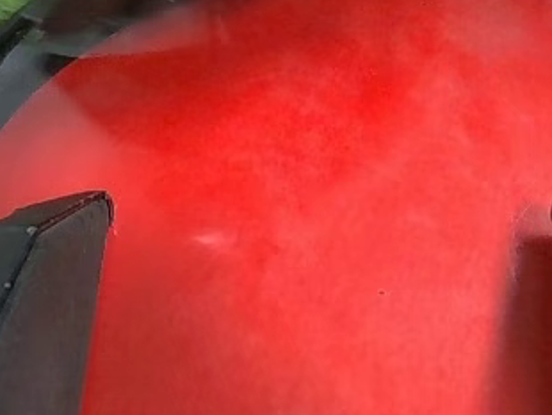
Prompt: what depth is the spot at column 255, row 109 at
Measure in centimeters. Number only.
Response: 13.0

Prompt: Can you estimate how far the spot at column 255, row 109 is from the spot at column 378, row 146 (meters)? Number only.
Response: 0.024

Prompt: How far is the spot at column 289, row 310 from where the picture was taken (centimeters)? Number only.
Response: 10.8

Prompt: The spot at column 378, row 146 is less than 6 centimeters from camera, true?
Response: no

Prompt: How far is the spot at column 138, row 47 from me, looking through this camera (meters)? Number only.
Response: 0.136

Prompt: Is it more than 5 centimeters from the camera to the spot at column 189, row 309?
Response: yes

